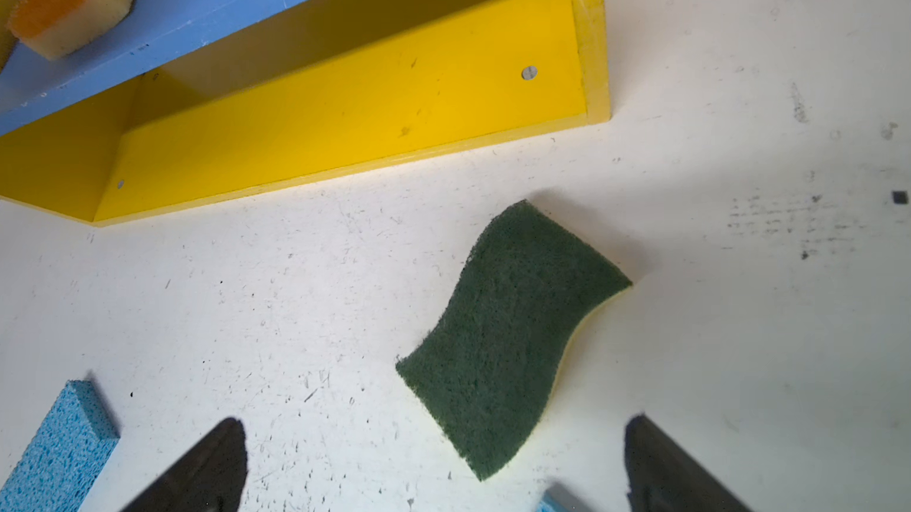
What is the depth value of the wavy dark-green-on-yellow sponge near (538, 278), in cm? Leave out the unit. 19.6
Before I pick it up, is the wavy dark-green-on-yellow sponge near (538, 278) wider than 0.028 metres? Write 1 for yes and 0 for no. 1
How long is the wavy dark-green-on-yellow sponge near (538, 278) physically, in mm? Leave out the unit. 110
